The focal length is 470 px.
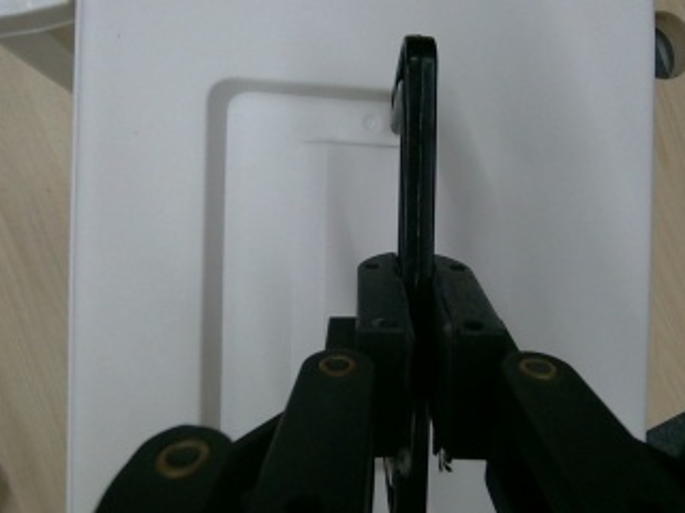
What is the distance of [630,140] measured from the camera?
0.441 feet

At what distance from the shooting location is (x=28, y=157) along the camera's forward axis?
281mm

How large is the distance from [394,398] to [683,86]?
0.38m

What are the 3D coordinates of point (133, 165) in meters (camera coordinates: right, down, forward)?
(-0.054, -0.023, 0.122)

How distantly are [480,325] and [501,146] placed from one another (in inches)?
2.75

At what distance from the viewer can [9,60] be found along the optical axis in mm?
281

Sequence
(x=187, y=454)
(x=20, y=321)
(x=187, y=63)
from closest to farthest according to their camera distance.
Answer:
(x=187, y=454) < (x=187, y=63) < (x=20, y=321)

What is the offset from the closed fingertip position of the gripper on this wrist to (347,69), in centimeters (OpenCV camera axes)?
(-1.2, -5.6, 1.2)

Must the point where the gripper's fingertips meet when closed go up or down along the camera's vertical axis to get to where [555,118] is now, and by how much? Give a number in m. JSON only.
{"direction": "up", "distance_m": 0.046}

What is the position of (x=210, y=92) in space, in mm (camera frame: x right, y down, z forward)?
(-34, -42, 122)

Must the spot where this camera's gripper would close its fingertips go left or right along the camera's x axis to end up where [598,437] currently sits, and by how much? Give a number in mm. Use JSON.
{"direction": "right", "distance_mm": 18}

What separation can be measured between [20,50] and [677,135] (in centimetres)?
39.9

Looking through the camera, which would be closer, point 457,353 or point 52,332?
point 457,353

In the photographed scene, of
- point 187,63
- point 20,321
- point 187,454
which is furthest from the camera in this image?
point 20,321

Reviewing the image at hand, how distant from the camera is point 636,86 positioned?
0.436 ft

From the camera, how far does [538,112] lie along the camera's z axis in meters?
0.13

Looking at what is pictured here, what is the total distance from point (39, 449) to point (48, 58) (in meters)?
0.22

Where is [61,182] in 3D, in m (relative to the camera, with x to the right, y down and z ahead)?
(-0.167, -0.044, 0.283)

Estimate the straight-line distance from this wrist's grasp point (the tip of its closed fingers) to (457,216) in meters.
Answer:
0.03

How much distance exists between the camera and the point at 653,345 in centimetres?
31.9

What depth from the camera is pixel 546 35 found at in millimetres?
127

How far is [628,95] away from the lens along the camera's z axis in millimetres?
133

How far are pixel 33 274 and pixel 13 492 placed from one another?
12.7cm

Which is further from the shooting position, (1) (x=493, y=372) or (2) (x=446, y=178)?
(2) (x=446, y=178)

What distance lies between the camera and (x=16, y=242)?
0.28 meters

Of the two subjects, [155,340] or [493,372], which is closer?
[493,372]
